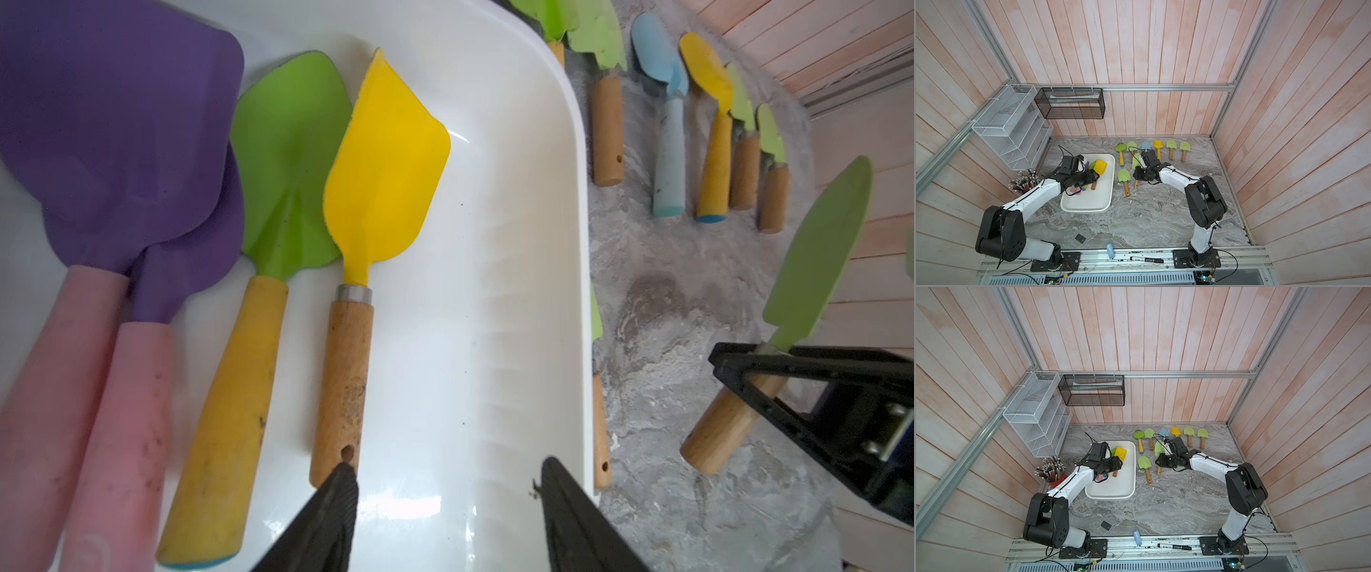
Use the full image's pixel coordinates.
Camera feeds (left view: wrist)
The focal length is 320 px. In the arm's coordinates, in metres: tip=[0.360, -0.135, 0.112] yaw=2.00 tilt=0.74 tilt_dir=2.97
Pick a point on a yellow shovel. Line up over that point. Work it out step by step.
Yellow shovel: at (385, 169)
Where the gripper would land: (374, 409)
Error right in the picture ≈ -0.004 m
Error up in the picture ≈ 0.116 m
Picture right, in the arm's axes = (cos(yaw), sin(yaw)) = (cos(2.00), sin(2.00)) = (-0.416, 0.909)
Picture up, in the arm's axes = (-sin(yaw), cos(yaw)) = (-0.909, -0.416)
Move = error right * picture right + error up * picture up = -0.004 * (-0.416, 0.909) + 0.116 * (-0.909, -0.416) = (-0.104, -0.052) m
Target = tip + move = (0.360, -0.135) + (-0.104, -0.052) = (0.256, -0.187) m
Length of the move = sqrt((-0.104)^2 + (-0.052)^2) = 0.116 m
Lined up before the move (within 0.02 m)? 0.116 >= 0.02, so no
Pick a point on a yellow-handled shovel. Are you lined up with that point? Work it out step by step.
Yellow-handled shovel: at (291, 164)
Where the gripper would land: (374, 409)
Error right in the picture ≈ -0.047 m
Error up in the picture ≈ 0.117 m
Picture right, in the arm's axes = (cos(yaw), sin(yaw)) = (cos(2.00), sin(2.00)) = (-0.416, 0.909)
Picture up, in the arm's axes = (-sin(yaw), cos(yaw)) = (-0.909, -0.416)
Move = error right * picture right + error up * picture up = -0.047 * (-0.416, 0.909) + 0.117 * (-0.909, -0.416) = (-0.087, -0.091) m
Target = tip + move = (0.360, -0.135) + (-0.087, -0.091) = (0.273, -0.226) m
Length of the move = sqrt((-0.087)^2 + (-0.091)^2) = 0.126 m
Lined up (within 0.02 m)? 0.126 >= 0.02, so no
